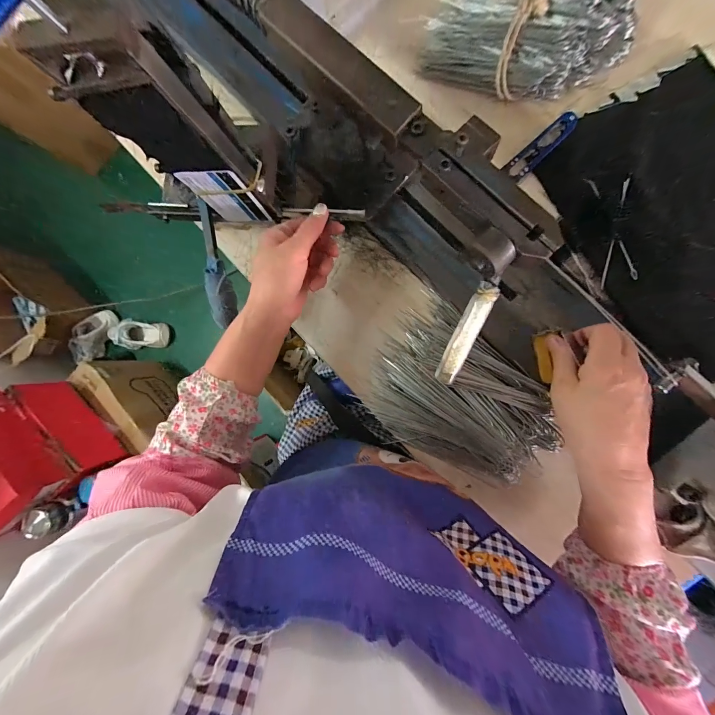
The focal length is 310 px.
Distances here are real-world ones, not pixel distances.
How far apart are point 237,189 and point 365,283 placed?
174 millimetres

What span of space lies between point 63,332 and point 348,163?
131.5 centimetres

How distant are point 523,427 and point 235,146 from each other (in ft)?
1.24

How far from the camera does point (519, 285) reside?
0.33 metres

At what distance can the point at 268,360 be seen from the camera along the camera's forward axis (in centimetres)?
33.7

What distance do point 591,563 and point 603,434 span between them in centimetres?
11.0

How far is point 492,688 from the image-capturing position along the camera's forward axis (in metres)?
0.15

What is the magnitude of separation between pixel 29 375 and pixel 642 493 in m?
1.63

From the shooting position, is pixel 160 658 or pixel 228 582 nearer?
pixel 160 658

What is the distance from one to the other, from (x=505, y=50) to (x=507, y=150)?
0.10 m

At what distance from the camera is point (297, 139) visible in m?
0.35

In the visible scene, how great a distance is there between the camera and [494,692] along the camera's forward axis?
147mm

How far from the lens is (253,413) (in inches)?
13.25

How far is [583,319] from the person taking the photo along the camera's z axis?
0.993ft

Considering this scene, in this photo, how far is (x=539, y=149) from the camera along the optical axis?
365 millimetres

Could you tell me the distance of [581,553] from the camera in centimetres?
27.5

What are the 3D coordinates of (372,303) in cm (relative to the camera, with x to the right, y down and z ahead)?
(1.9, -6.8, 40.1)

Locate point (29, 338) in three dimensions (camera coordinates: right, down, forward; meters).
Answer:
(-1.074, -0.061, 1.032)

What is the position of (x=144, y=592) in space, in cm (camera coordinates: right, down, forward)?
(-10.7, 11.8, 15.8)

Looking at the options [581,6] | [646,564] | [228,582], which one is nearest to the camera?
[228,582]

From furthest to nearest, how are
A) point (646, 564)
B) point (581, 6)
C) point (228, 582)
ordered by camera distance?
point (581, 6), point (646, 564), point (228, 582)

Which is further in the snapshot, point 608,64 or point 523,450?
point 608,64

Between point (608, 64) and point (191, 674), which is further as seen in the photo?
point (608, 64)
